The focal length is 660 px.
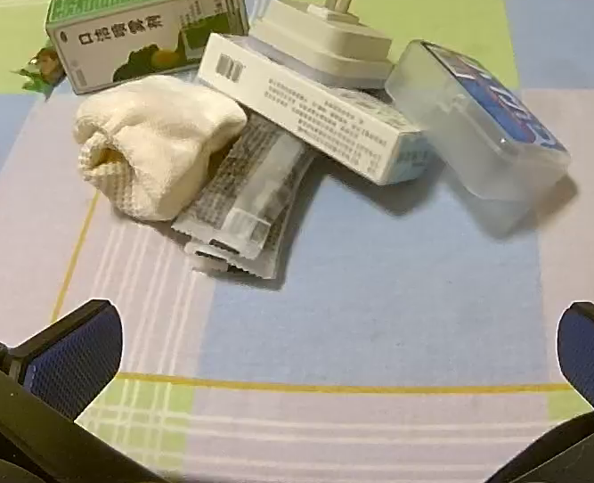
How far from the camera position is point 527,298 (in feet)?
0.919

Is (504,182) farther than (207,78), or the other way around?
(207,78)

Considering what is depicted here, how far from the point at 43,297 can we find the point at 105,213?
0.055 m

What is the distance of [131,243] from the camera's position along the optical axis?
1.055 ft

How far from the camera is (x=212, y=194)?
0.986 feet

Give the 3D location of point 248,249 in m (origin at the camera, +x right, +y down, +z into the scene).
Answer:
(-0.021, 0.003, 0.286)

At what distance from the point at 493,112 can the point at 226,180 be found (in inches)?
4.88

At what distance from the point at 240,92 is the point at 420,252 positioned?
123mm

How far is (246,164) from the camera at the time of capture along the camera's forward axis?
311 millimetres

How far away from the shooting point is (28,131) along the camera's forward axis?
377 mm

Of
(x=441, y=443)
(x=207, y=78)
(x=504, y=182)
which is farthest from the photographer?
(x=207, y=78)

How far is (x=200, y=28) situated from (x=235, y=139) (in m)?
0.089

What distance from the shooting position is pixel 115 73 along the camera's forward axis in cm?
38.2

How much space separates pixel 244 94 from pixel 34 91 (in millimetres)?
156

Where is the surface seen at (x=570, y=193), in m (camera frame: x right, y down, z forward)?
(0.133, -0.021, 0.307)

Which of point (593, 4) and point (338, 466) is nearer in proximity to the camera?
point (338, 466)

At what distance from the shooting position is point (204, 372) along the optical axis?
281mm

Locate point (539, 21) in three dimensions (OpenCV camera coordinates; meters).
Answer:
(0.151, -0.134, 0.379)

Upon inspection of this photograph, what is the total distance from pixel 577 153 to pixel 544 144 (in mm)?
53

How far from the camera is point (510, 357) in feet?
0.874

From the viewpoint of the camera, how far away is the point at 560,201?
1.001 feet

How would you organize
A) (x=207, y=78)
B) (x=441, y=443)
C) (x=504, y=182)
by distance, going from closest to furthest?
1. (x=441, y=443)
2. (x=504, y=182)
3. (x=207, y=78)

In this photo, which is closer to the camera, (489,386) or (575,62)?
(489,386)
